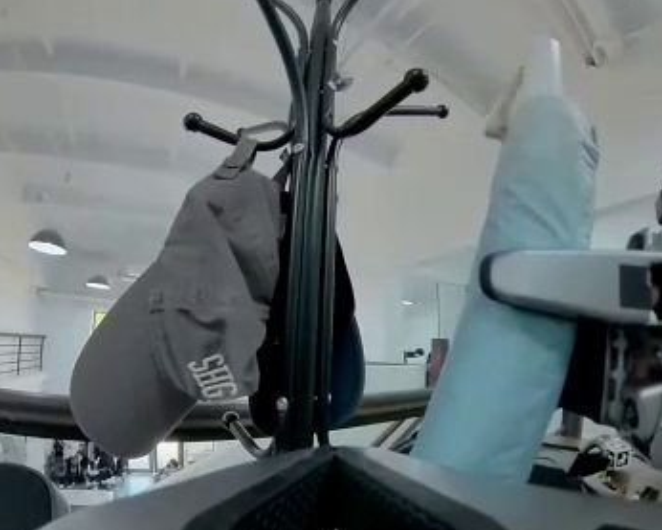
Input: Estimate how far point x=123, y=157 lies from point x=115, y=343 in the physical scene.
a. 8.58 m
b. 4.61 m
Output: b. 4.61 m
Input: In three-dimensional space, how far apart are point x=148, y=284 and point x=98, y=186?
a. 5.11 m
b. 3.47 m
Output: a. 5.11 m
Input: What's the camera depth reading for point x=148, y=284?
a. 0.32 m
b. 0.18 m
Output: b. 0.18 m
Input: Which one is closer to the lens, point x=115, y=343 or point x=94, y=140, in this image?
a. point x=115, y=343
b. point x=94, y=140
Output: a. point x=115, y=343
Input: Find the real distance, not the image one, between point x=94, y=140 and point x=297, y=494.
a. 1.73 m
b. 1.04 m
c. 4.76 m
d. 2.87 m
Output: c. 4.76 m
